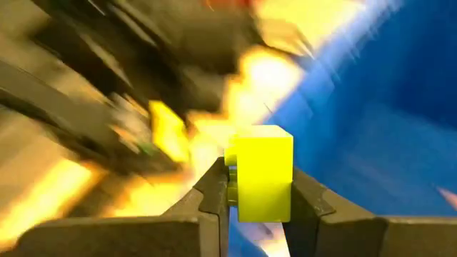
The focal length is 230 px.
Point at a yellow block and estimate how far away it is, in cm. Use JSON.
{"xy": [263, 170], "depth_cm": 8.4}
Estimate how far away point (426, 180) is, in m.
0.290
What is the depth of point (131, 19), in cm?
17.1
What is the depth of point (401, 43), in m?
0.270
